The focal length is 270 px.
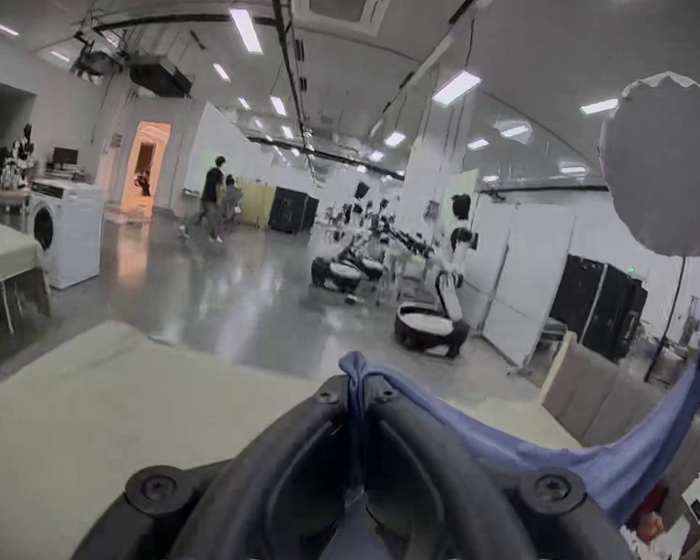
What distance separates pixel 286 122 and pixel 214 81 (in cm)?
267.7

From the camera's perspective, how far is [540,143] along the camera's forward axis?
6164 millimetres

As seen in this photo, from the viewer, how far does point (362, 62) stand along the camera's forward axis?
5383 mm

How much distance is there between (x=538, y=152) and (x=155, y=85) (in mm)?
10775

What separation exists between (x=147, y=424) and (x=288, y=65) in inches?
220.06

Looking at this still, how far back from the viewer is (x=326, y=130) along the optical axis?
784.3cm

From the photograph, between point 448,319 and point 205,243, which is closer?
point 448,319

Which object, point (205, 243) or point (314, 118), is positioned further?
point (314, 118)

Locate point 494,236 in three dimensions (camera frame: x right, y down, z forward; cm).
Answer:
(197.4, -56.9, 336.4)

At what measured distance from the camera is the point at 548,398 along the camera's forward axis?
101.9cm

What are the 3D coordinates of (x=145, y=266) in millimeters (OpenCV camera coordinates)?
(-2448, -118, 2675)

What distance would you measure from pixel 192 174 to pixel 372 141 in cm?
532.0

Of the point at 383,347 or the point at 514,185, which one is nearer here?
the point at 383,347

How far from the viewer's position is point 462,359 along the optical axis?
8.379 ft

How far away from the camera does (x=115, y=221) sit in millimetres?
3911

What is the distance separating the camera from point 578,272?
10.599 ft

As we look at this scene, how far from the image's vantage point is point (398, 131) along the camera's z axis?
6.394 m

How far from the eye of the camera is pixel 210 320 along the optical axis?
6.938 ft

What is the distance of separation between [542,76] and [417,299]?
5.342 m

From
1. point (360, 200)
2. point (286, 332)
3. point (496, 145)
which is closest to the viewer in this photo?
point (286, 332)

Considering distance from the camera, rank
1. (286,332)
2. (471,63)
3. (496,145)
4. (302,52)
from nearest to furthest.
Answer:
(286,332)
(471,63)
(302,52)
(496,145)

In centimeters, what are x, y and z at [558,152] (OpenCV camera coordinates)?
(640.4, -376.1, 608.0)

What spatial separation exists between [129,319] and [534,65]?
718.7 cm
